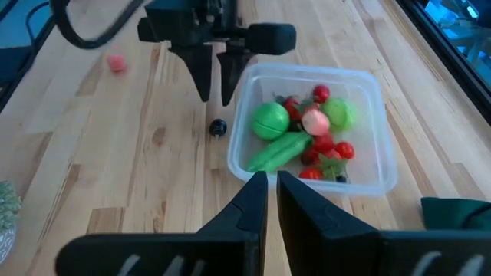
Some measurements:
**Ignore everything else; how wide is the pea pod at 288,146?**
~3.3 cm

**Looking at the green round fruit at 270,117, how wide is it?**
~5.2 cm

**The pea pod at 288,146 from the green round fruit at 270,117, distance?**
~4.8 cm

